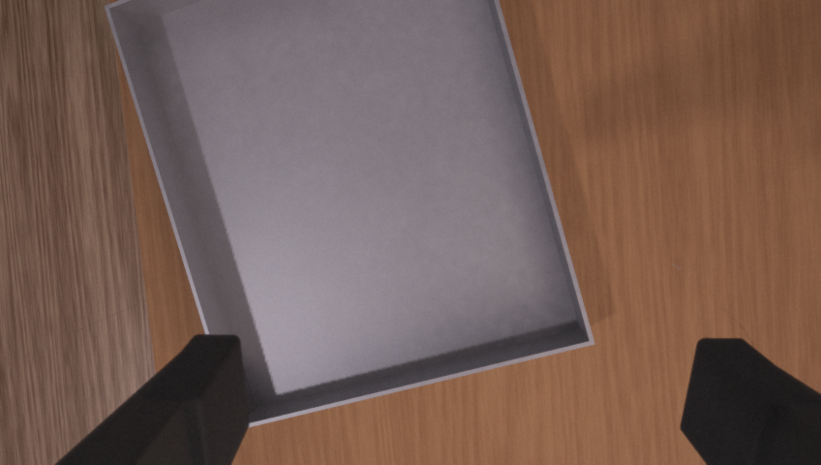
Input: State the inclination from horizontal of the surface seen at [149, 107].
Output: 90°.
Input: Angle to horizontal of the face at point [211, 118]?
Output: 0°.
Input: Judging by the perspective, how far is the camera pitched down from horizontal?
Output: 82°.
